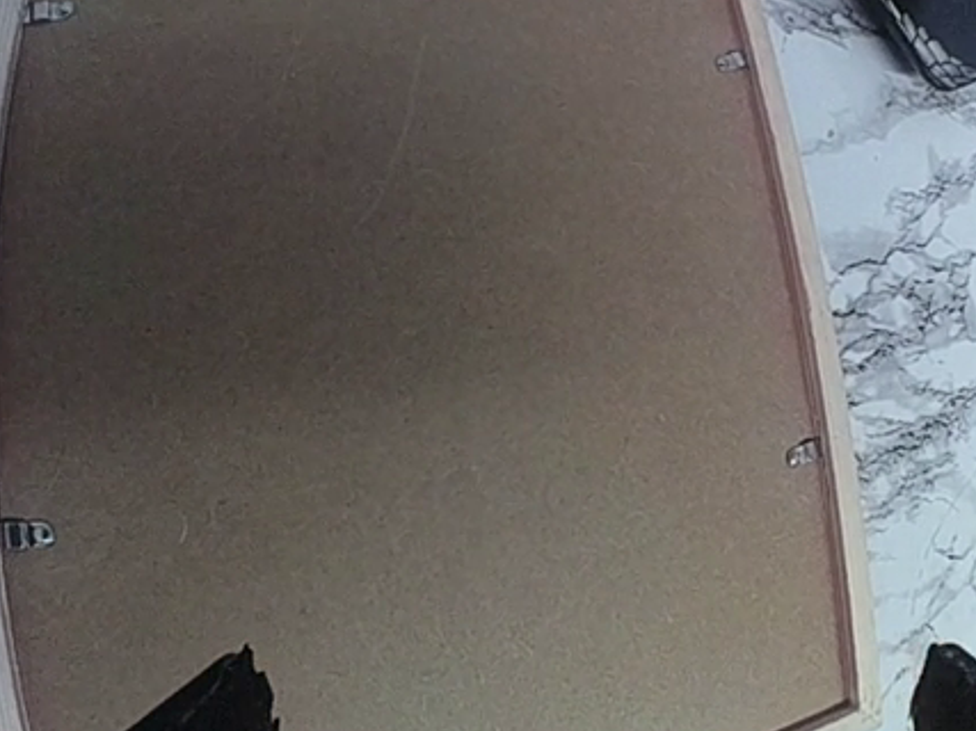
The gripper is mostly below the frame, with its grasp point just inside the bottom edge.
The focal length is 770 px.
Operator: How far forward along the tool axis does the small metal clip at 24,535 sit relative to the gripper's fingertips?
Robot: around 7.2 cm
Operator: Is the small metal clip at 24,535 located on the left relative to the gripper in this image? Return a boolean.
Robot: true
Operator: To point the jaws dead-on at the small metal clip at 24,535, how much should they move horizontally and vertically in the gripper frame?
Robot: left: 16.6 cm, down: 4.9 cm
